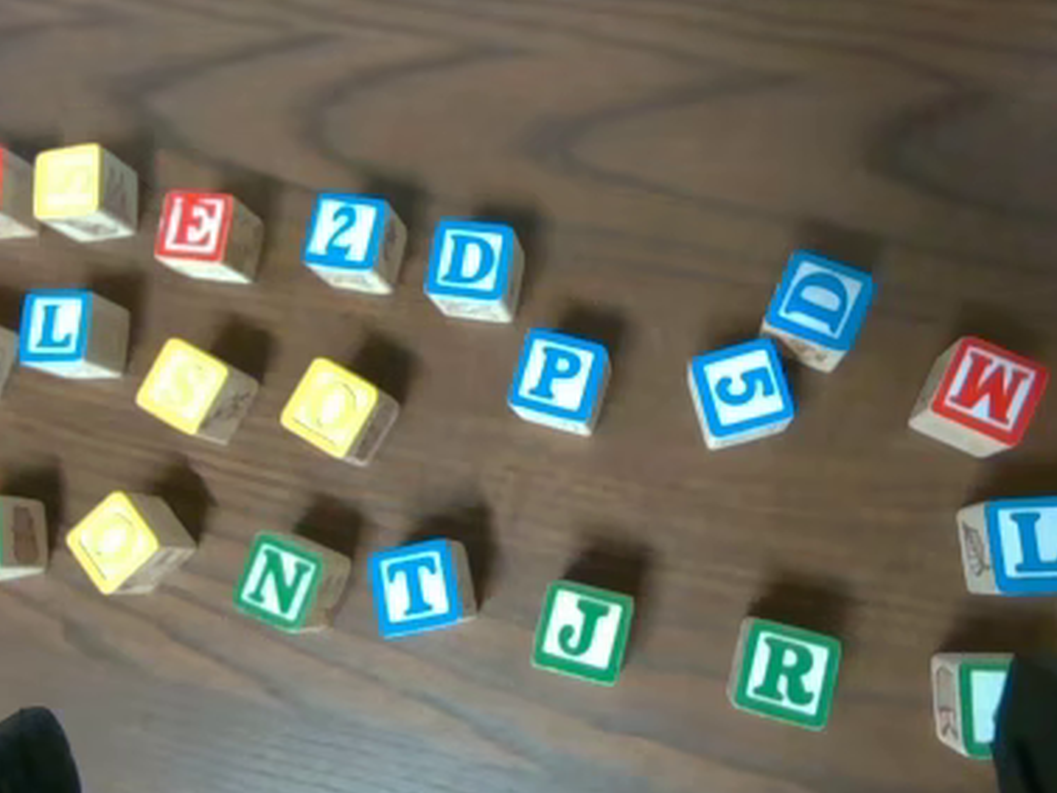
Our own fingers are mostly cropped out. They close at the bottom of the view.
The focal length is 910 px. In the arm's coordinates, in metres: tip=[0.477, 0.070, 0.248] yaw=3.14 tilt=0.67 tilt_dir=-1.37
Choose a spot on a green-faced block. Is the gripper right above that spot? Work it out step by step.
Green-faced block: pixel (584, 626)
Spot straight below the gripper: (610, 671)
Gap right in the image ≈ -0.008 m
Gap up in the image ≈ 0.015 m
Image right, in the arm's axes = (cos(yaw), sin(yaw)) = (cos(3.14), sin(3.14)) = (-1.000, 0.002)
Image up, in the arm's axes = (-sin(yaw), cos(yaw)) = (-0.002, -1.000)
Move = gap right * image right + gap up * image up = -0.008 * (-1.000, 0.002) + 0.015 * (-0.002, -1.000) = (0.008, -0.015) m
New position = tip + move = (0.477, 0.070) + (0.008, -0.015) = (0.485, 0.055) m
Length of the move = sqrt(0.008^2 + (-0.015)^2) = 0.017 m
Lined up (within 0.02 m)? 0.017 < 0.02, so yes
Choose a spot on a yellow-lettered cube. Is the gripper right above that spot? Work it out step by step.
Yellow-lettered cube: pixel (340, 413)
Spot straight below the gripper: (610, 671)
Gap right in the image ≈ -0.098 m
Gap up in the image ≈ 0.093 m
Image right, in the arm's axes = (cos(yaw), sin(yaw)) = (cos(3.14), sin(3.14)) = (-1.000, 0.002)
Image up, in the arm's axes = (-sin(yaw), cos(yaw)) = (-0.002, -1.000)
Move = gap right * image right + gap up * image up = -0.098 * (-1.000, 0.002) + 0.093 * (-0.002, -1.000) = (0.098, -0.093) m
New position = tip + move = (0.477, 0.070) + (0.098, -0.093) = (0.575, -0.023) m
Length of the move = sqrt(0.098^2 + (-0.093)^2) = 0.135 m
Lined up (within 0.02 m)? 0.135 >= 0.02, so no
